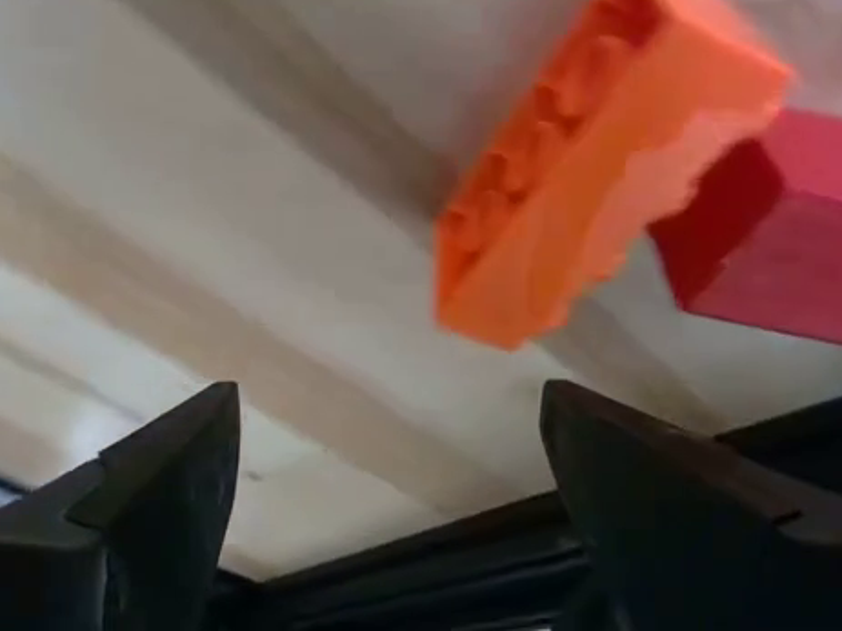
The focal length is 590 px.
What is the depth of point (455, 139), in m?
0.123
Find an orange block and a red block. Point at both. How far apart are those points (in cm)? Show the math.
Orange block: pixel (599, 150), depth ~ 8.8 cm
Red block: pixel (817, 222), depth ~ 9.2 cm
Offset in the image plane ~ 3.8 cm
Depth offset = 9.2 - 8.8 = 0.4 cm
Total distance = sqrt(offset in the image plane**2 + depth offset**2) = sqrt(3.8**2 + 0.4**2) = 3.8 cm
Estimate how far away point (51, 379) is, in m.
0.213
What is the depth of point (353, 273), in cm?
15.5
